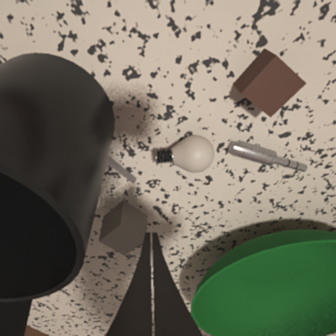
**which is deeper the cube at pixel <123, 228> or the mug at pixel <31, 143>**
Between the cube at pixel <123, 228> and the mug at pixel <31, 143>, the more distant from the lens is the cube.

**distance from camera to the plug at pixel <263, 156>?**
The plug at pixel <263, 156> is at a depth of 18.8 centimetres.

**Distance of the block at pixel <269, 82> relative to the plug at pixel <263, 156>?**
The Euclidean distance from the plug at pixel <263, 156> to the block at pixel <269, 82> measures 5.6 centimetres.

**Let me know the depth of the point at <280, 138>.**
Looking through the camera, the point at <280, 138> is about 19.3 centimetres away.

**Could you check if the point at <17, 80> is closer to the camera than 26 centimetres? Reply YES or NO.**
YES

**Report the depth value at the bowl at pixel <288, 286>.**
The estimated depth of the bowl at pixel <288, 286> from the camera is 30.8 centimetres.

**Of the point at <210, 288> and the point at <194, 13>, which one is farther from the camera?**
In this photo, of the point at <194, 13> and the point at <210, 288>, the more distant one is the point at <210, 288>.

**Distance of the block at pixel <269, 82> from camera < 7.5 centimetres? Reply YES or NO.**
NO

